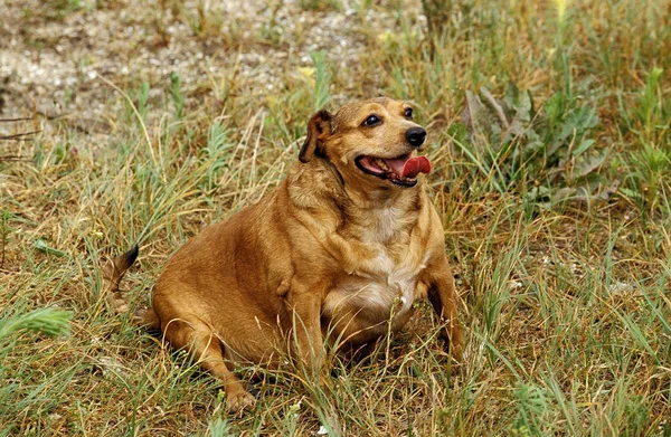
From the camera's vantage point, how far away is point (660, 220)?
5062mm

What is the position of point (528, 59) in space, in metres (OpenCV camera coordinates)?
(1.23, -1.02, 6.33)

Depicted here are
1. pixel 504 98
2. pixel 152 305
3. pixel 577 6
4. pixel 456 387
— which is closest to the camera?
pixel 456 387

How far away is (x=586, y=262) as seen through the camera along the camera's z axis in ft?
15.8

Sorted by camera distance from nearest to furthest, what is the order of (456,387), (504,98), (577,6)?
1. (456,387)
2. (504,98)
3. (577,6)

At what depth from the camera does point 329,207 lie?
4.02 m

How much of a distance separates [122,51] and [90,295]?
2.89 meters

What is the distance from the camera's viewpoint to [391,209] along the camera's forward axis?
13.2 feet

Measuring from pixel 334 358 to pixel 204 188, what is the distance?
5.87 ft

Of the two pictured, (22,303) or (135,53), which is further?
(135,53)

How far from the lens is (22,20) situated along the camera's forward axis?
7.54 metres

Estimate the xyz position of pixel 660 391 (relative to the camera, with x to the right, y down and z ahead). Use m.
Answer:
(1.18, 0.63, 3.58)

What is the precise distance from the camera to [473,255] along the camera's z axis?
16.3ft

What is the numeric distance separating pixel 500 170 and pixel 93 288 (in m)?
2.23

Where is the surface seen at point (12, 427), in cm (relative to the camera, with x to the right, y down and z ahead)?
(-116, 75, 356)

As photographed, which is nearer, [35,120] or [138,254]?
[138,254]

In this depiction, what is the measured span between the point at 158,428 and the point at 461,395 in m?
1.14

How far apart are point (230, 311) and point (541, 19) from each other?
12.2 feet

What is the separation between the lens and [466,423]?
3404mm

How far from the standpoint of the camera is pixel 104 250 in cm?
516

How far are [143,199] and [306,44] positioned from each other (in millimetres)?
2266

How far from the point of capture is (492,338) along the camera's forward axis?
4.09 m

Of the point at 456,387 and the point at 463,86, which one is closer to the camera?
the point at 456,387
